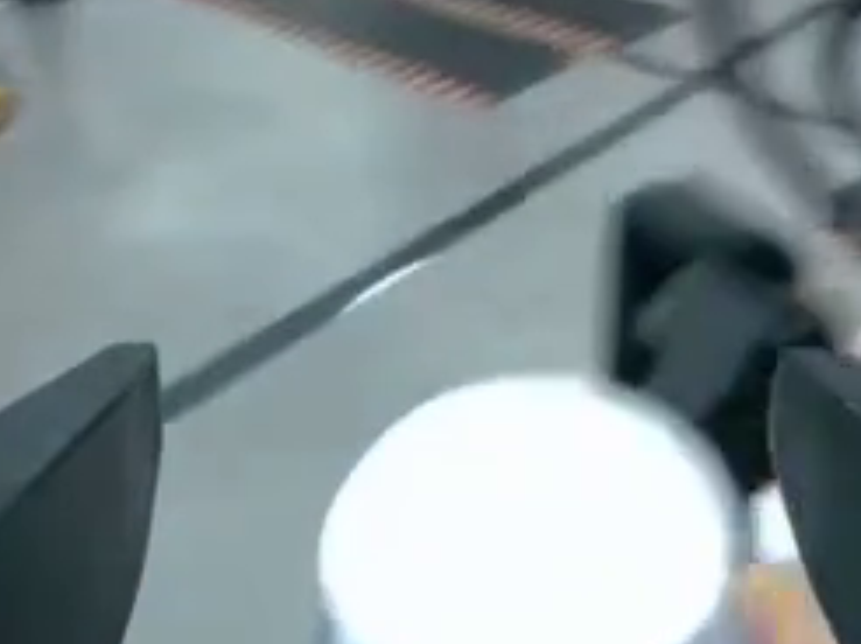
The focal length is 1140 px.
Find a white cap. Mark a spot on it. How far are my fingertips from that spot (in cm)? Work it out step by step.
Where the fingertips would meet: pixel (472, 393), depth: about 11.0 cm
White cap: pixel (530, 572), depth: about 13.2 cm
Ahead = object depth - fingertip depth = 13.2 - 11.0 = 2.2 cm
Right of the fingertips: about 0.9 cm
Down from the fingertips: about 2.5 cm
Straight-line distance = sqrt(ahead^2 + right^2 + down^2) = sqrt(2.2^2 + 0.9^2 + 2.5^2) = 3.4 cm
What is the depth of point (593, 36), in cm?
324.9
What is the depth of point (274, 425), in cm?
184.7
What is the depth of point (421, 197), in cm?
248.3
